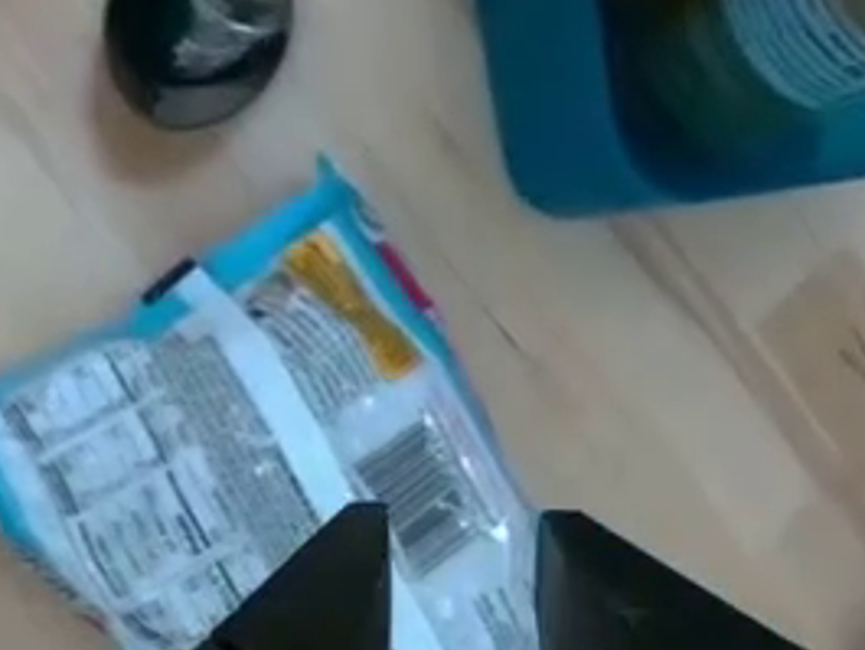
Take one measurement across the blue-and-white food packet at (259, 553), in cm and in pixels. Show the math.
Real size: about 9.6 cm
Opposite edges: (119, 642), (482, 415)
Size in the image = sqrt((482 - 119)^2 + (642 - 415)^2) = 428 px
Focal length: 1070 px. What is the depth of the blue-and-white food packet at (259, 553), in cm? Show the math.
Depth = focal length * real size / size in the image = 1070 * 9.6 / 428 = 24.0 cm
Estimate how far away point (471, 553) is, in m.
0.243
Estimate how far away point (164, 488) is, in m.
0.223
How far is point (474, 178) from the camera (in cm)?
29.2
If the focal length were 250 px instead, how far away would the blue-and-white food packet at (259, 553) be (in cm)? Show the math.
Depth = focal length * real size / size in the image = 250 * 9.6 / 428 = 5.6 cm
